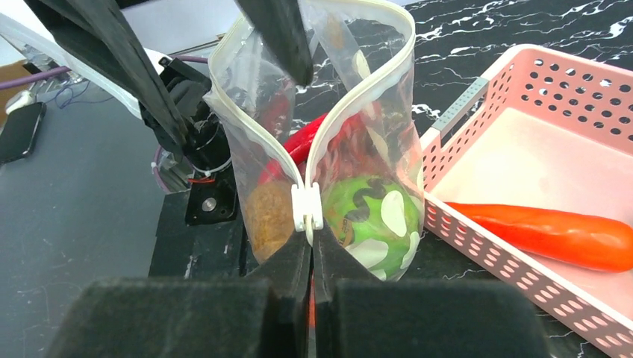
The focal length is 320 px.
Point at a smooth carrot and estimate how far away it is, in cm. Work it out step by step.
Position in the image: (583, 240)
Opposite edges: (537, 254), (544, 209)
Size in the image = √((544 − 537)² + (254 − 209)²) = 46 px
True size ≈ 4.0 cm
Distance = focal length × true size / size in the image = 320 × 4.0 / 46 = 27.8 cm
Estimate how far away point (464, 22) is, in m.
0.496
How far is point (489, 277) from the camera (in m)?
0.296
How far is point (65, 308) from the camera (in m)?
0.394
